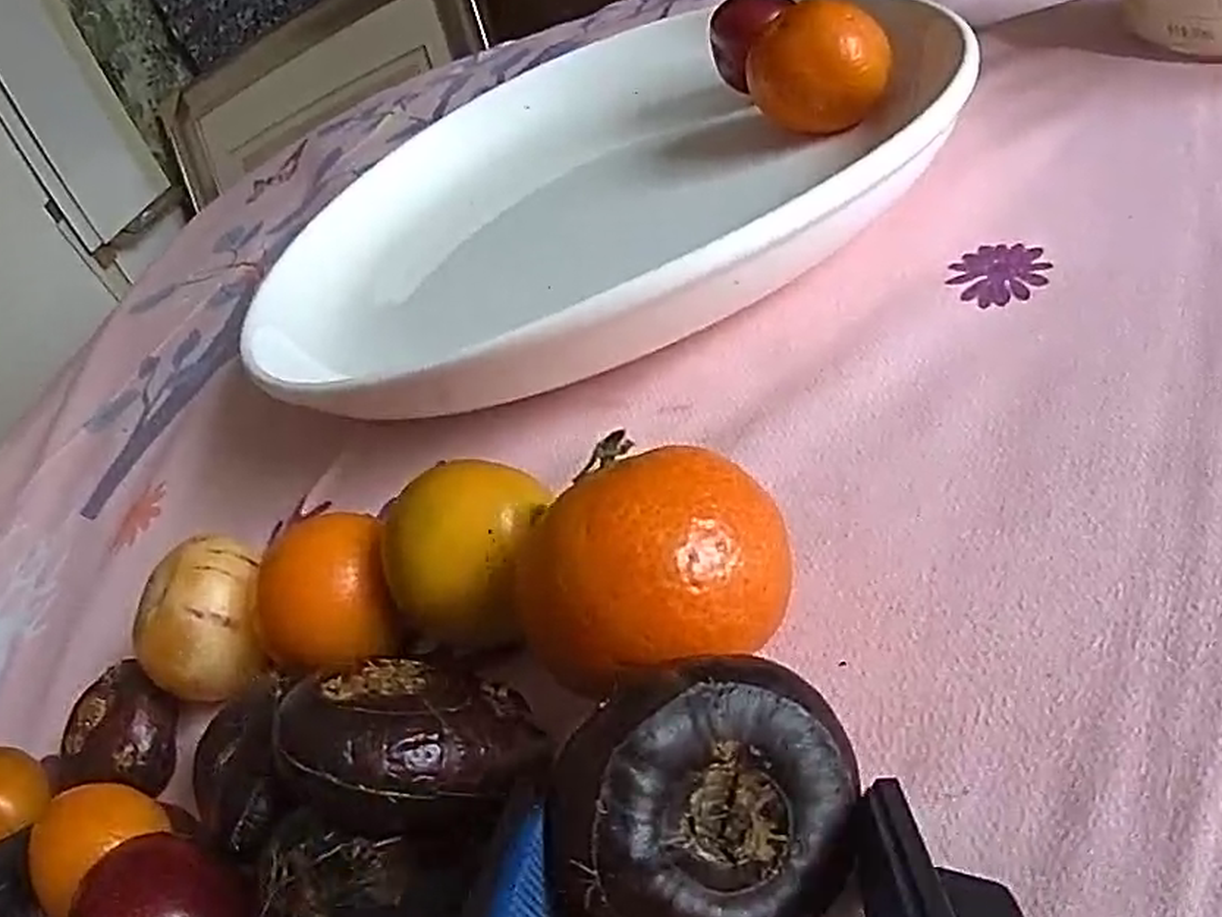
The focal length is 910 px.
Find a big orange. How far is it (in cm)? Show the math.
Location: (660, 559)
Edges: (518, 589), (782, 520)
Size in pixels = √((782 − 518)² + (589 − 520)²) = 273 px
Real size ≈ 4.3 cm
Distance = focal length × real size / size in pixels = 910 × 4.3 / 273 = 14.3 cm
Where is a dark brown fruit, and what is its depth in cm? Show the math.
Location: (701, 797)
Edges: (549, 821), (844, 821)
Size in pixels = 844 − 549 = 295 px
Real size ≈ 3.8 cm
Distance = focal length × real size / size in pixels = 910 × 3.8 / 295 = 11.7 cm
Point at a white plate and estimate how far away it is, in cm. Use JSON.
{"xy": [612, 201], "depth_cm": 29.0}
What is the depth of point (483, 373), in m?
0.193
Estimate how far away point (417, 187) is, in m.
0.342
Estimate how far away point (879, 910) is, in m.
0.099
